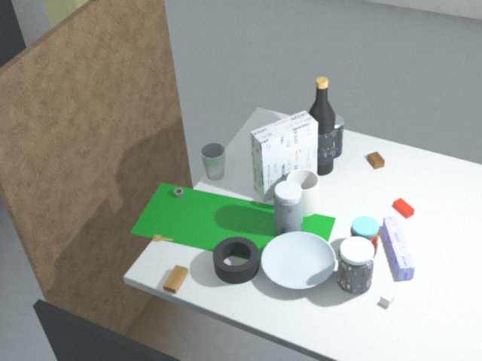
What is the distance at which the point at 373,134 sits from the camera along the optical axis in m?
3.20

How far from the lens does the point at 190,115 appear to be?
339.8 centimetres

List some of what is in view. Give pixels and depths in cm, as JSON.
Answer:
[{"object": "cup", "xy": [214, 160], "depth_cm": 187.3}]

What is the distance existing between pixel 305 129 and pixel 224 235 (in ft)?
1.14

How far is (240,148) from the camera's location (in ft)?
6.68

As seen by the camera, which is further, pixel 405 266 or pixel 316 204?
pixel 316 204

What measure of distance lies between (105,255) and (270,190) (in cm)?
66.3

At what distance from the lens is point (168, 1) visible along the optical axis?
4.28 meters

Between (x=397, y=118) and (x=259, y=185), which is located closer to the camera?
(x=259, y=185)

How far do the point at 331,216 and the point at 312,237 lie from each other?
0.380ft

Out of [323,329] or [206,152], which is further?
[206,152]

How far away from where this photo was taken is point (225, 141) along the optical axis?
10.594ft

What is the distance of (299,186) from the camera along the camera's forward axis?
1693 millimetres

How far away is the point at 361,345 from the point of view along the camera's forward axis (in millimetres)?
1512

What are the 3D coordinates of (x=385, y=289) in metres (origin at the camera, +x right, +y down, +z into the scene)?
(0.339, 0.256, 1.589)

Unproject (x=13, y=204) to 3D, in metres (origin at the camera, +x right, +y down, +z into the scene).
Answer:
(-0.579, 0.060, 1.728)

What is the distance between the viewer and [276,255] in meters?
1.71

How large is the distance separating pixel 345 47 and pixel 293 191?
7.436ft
